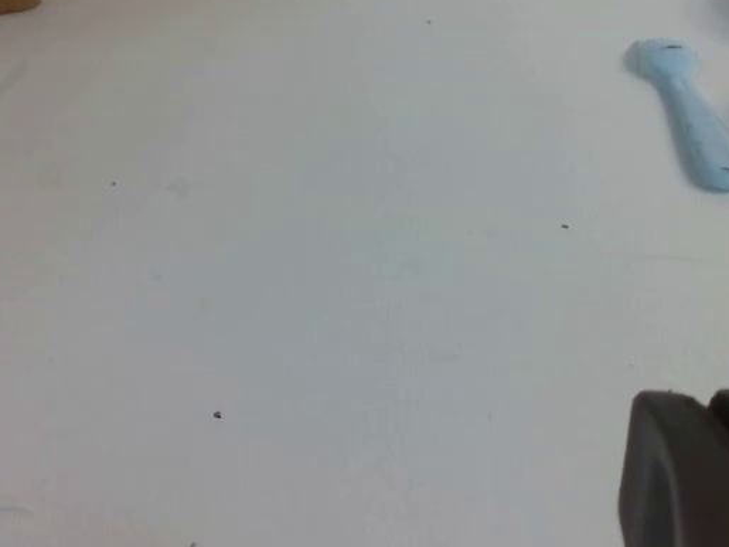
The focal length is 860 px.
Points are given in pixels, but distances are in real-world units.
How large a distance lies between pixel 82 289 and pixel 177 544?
0.420 ft

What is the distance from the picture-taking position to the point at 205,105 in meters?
0.465

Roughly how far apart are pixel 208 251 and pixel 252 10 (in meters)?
0.270

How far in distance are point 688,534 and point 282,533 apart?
0.193 metres

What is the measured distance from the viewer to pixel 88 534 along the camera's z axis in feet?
0.840

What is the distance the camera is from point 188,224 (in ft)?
1.234

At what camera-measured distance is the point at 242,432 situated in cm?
28.5

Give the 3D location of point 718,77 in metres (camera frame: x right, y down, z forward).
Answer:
(0.201, -0.112, 0.491)

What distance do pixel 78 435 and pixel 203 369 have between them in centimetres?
4.6

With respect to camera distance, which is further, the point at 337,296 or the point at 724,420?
the point at 337,296

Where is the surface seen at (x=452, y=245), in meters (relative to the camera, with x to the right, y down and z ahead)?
(0.037, -0.012, 0.364)

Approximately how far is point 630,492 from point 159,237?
11.17 inches

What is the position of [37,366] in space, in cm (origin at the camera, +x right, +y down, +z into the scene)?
(-11.6, 3.3, 31.0)

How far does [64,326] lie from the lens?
0.325 meters

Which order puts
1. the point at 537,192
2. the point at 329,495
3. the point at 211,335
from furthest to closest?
the point at 537,192, the point at 211,335, the point at 329,495

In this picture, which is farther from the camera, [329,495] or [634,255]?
[634,255]

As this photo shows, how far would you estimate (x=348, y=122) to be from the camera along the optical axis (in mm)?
449

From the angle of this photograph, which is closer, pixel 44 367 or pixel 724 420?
pixel 724 420

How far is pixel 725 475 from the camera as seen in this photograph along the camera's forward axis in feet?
0.286

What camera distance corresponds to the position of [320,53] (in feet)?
1.704

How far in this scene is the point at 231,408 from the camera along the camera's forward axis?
0.963ft

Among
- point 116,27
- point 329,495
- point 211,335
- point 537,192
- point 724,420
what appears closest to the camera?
point 724,420

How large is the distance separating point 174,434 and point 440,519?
91mm
